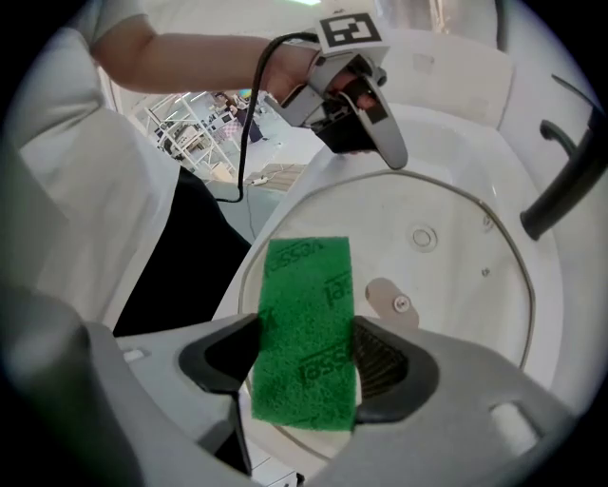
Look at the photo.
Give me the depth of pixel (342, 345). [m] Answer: 0.076 meters
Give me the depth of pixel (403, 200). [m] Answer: 0.275 meters
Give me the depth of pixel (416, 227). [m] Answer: 0.243 meters
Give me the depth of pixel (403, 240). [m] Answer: 0.246 meters
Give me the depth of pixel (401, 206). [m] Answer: 0.272 meters
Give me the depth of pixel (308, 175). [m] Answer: 0.199 meters
